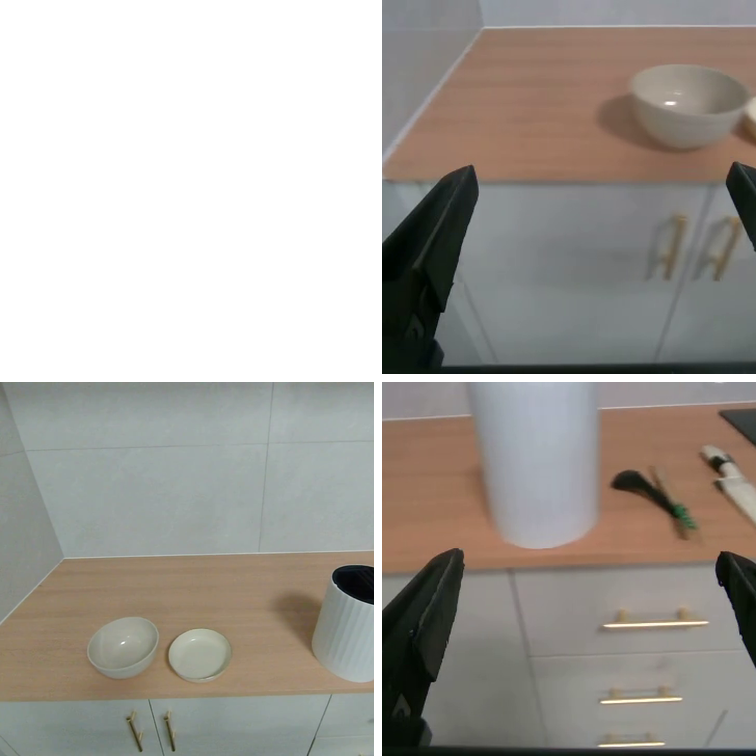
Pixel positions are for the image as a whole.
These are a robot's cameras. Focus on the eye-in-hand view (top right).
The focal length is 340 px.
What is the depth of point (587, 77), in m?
0.596
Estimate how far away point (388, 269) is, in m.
0.082
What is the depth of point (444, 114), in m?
0.481
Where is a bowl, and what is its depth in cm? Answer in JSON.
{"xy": [686, 102], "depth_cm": 47.2}
